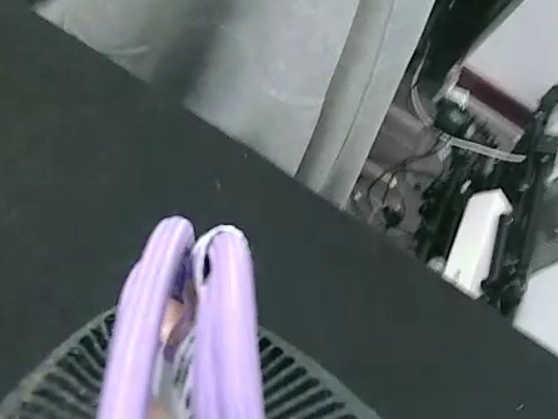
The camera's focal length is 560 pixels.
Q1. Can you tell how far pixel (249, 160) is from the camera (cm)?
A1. 35.7 cm.

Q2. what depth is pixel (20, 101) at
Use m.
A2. 0.321 m.

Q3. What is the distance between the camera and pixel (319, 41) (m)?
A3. 0.419 m.

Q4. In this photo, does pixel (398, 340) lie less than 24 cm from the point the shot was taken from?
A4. Nope.

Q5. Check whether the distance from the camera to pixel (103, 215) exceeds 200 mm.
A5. Yep.

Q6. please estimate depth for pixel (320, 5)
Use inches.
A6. 15.8 in.

